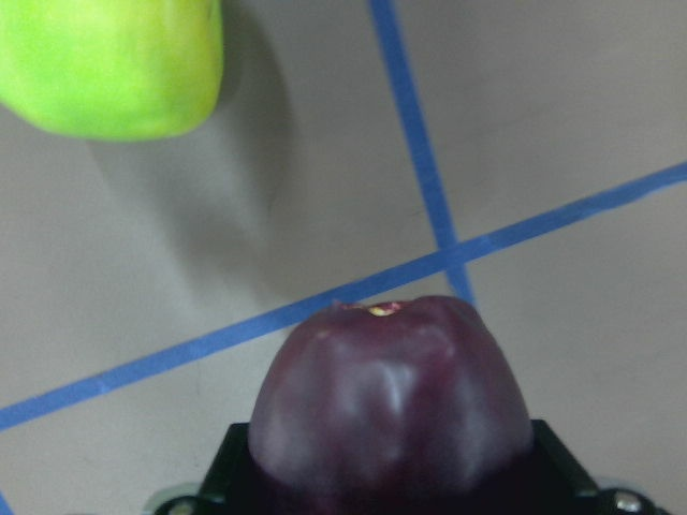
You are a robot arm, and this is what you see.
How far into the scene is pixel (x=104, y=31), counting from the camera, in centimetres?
14.3 cm.
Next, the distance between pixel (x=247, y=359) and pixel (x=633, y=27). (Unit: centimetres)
21.6 cm.
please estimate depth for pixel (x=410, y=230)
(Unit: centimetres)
21.5 cm.
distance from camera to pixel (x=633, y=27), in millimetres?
206 mm.
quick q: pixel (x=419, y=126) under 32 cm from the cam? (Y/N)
Y.
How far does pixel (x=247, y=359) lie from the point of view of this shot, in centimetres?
21.9 cm.
